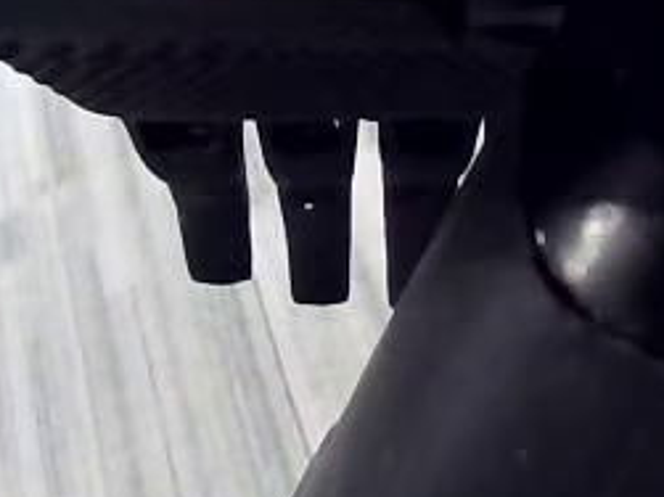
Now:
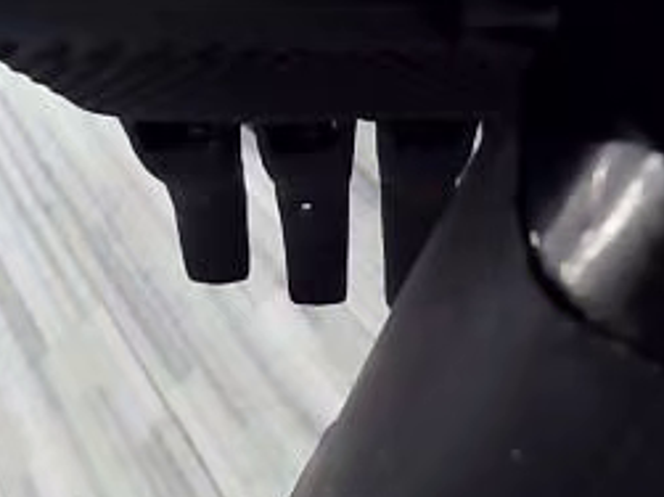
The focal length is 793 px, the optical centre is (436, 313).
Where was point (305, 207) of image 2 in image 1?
on the gripper
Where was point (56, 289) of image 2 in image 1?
hidden
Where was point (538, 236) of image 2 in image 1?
on the gripper
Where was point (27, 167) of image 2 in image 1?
out of view
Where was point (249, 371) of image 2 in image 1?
hidden
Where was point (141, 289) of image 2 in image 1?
hidden
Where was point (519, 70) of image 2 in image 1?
on the gripper
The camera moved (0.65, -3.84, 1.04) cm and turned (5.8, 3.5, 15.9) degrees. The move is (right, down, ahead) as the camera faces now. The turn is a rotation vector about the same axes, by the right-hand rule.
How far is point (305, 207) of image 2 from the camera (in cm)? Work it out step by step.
In image 1: it moves with the camera, so can't triangulate
Depth by eye ≈ 14.9 cm
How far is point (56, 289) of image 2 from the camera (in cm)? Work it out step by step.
In image 1: hidden, so can't triangulate
Depth by eye ≈ 86.7 cm
